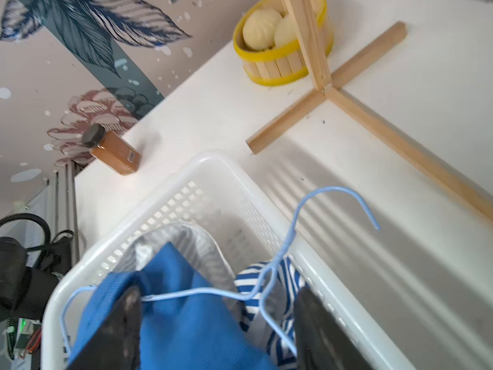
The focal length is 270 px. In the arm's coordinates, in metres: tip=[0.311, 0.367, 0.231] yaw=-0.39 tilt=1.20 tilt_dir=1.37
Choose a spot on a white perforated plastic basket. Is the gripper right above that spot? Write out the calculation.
White perforated plastic basket: pixel (212, 195)
Spot straight below the gripper: (323, 356)
Error right in the image ≈ -0.088 m
Error up in the image ≈ 0.148 m
Image right, in the arm's axes = (cos(yaw), sin(yaw)) = (cos(-0.39), sin(-0.39)) = (0.925, -0.380)
Image up, in the arm's axes = (-sin(yaw), cos(yaw)) = (0.380, 0.925)
Move = error right × image right + error up × image up = -0.088 × (0.925, -0.380) + 0.148 × (0.380, 0.925) = (-0.025, 0.170) m
Target = tip + move = (0.311, 0.367) + (-0.025, 0.170) = (0.286, 0.537) m
Length of the move = √((-0.025)² + 0.170²) = 0.172 m
Lined up (within 0.02 m)? 0.172 ≥ 0.02, so no
